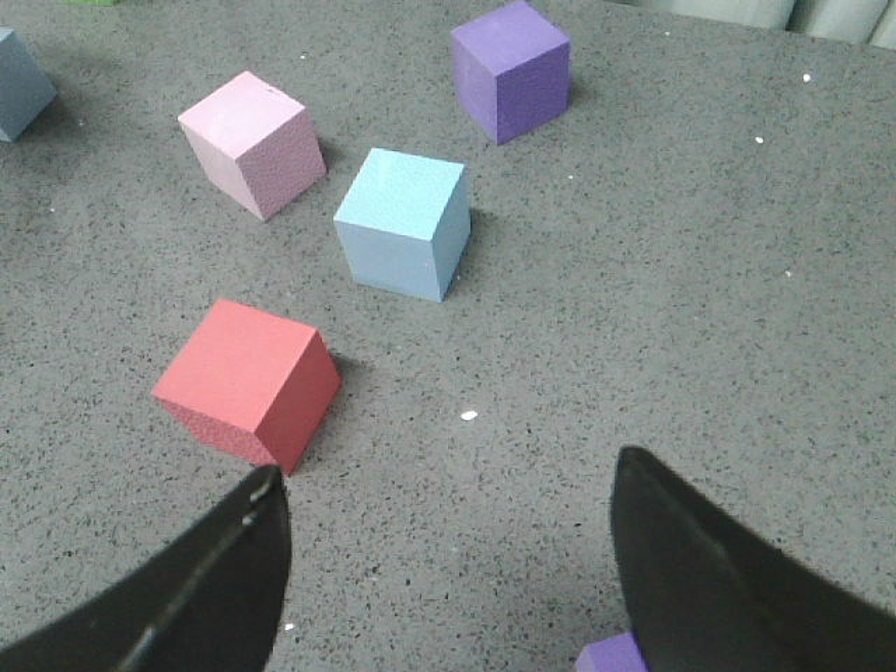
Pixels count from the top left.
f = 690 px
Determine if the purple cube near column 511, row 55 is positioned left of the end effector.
no
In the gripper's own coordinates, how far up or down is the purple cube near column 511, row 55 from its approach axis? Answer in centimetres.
up 7.4 cm
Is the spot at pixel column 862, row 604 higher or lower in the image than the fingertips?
lower
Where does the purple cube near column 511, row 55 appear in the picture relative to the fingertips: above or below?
above
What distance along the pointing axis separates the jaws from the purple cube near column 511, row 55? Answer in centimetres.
39.2 cm
